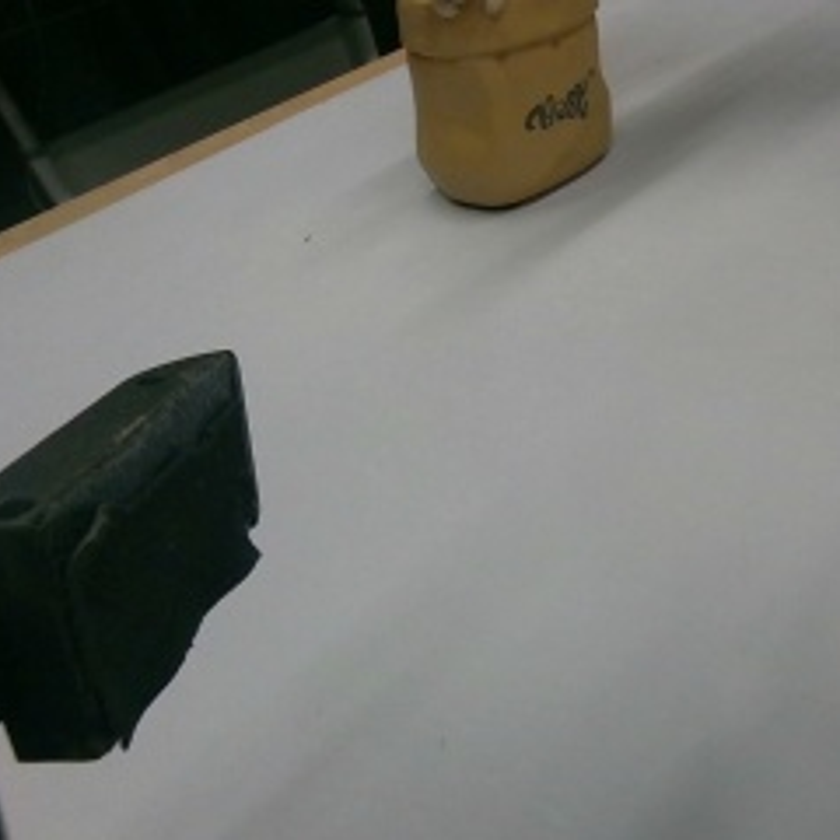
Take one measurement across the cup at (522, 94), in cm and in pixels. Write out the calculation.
Real size ~ 7.8 cm
Edges: (414, 110), (605, 83)
Size in the image = sqrt((605 - 414)**2 + (110 - 83)**2) = 193 px
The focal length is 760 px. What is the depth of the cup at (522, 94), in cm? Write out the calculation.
Distance = focal length * real size / size in the image = 760 * 7.8 / 193 = 30.7 cm
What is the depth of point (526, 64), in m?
0.28
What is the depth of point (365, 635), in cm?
17.3
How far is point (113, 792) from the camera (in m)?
0.15
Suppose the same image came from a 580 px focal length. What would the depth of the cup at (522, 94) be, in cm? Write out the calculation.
Distance = focal length * real size / size in the image = 580 * 7.8 / 193 = 23.4 cm
